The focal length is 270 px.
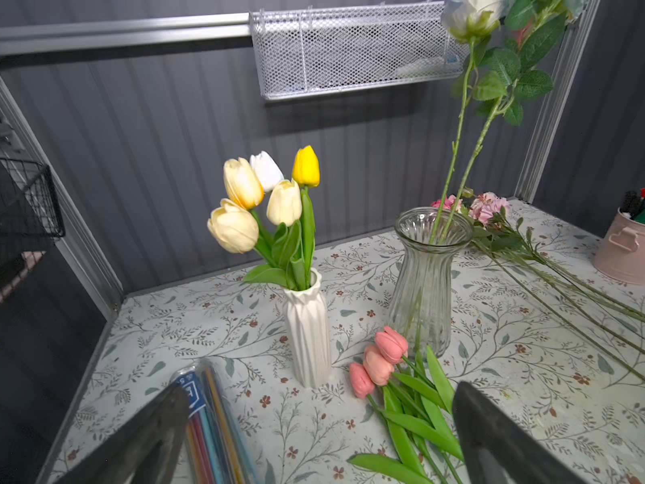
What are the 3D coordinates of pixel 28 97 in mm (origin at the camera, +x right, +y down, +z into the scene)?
(-480, -220, 431)

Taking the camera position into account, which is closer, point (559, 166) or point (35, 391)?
point (35, 391)

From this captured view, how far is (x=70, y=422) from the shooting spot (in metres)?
0.40

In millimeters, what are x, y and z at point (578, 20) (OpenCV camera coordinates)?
(596, -484, 641)

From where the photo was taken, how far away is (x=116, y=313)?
0.59m

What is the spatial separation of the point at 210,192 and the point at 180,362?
32.0 cm

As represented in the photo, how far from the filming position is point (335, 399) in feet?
1.32

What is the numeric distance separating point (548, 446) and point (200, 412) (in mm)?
436

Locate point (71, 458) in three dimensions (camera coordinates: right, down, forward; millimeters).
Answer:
(-339, 274, 359)

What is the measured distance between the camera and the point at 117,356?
0.49 m

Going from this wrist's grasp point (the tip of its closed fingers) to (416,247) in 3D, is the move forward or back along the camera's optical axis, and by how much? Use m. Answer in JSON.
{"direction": "forward", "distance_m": 0.240}

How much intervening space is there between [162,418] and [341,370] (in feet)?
1.30

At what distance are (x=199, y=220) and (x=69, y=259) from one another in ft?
0.82

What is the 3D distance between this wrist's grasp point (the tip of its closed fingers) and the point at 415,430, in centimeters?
31.3

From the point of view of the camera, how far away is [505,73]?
33.1 cm

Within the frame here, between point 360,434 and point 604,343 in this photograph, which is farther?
point 604,343

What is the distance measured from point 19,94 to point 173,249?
1.112ft

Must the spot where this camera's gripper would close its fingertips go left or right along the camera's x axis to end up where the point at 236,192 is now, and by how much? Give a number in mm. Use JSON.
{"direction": "left", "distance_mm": 78}

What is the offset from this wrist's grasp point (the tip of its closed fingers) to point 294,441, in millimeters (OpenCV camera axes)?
(-37, 200, 267)

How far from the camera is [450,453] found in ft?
1.03

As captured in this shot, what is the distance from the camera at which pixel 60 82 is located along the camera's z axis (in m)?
0.43

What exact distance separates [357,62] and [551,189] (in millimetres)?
712

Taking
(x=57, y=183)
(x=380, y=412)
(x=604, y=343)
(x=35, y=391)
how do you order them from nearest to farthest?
(x=380, y=412) < (x=35, y=391) < (x=604, y=343) < (x=57, y=183)

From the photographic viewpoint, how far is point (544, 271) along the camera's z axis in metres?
0.58

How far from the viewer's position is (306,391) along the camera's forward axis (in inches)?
16.38

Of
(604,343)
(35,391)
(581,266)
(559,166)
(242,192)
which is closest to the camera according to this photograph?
(242,192)

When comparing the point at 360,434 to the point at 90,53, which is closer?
the point at 360,434
